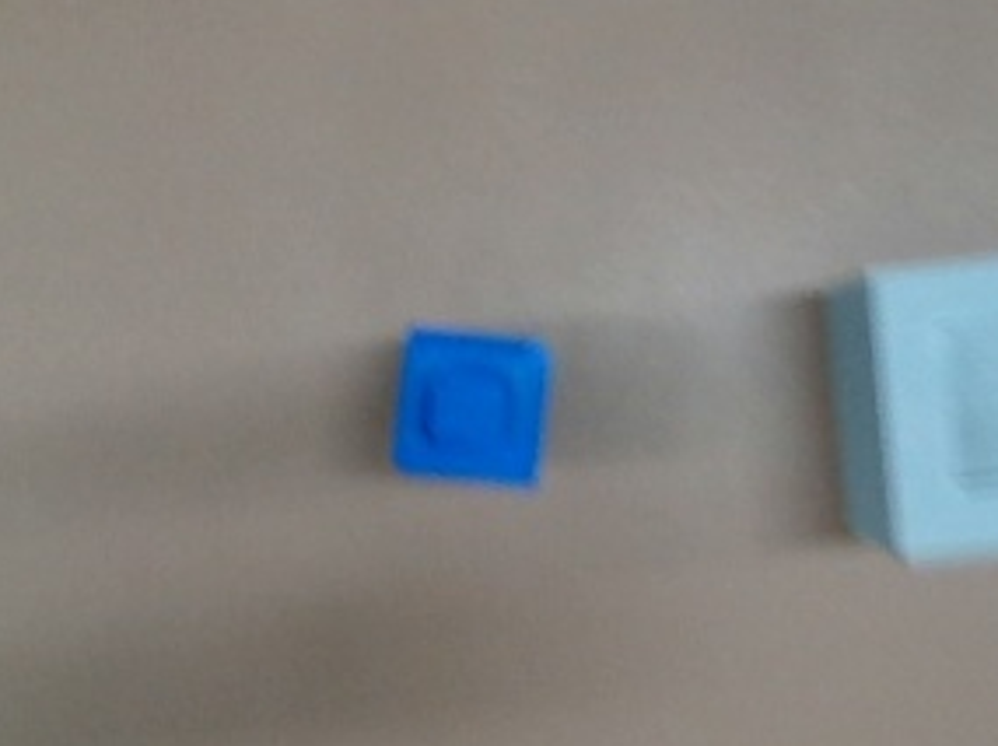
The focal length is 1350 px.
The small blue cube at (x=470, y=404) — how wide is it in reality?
About 4.7 cm.
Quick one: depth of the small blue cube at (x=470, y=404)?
About 44.1 cm.
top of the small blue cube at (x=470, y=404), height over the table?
About 6.4 cm.
